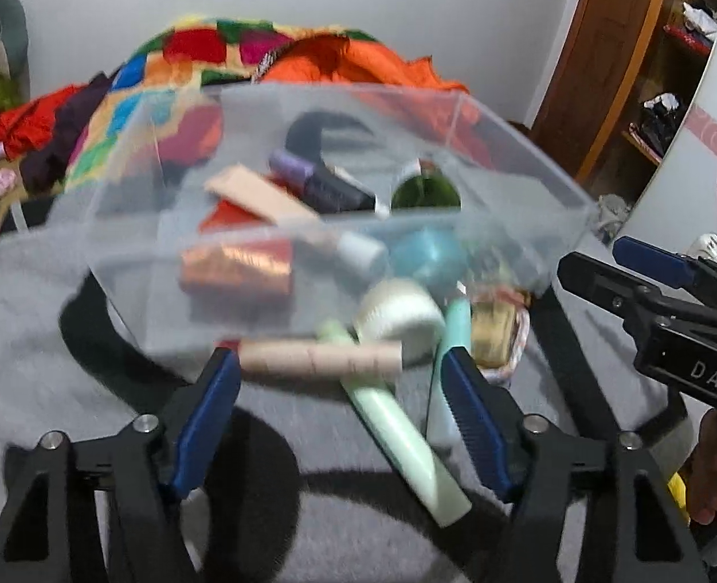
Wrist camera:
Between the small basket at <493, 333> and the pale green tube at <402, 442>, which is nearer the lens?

The pale green tube

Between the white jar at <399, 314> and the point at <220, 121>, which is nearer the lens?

The white jar at <399, 314>

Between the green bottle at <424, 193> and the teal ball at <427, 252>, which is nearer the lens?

The teal ball

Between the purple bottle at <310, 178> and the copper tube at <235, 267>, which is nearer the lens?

The copper tube

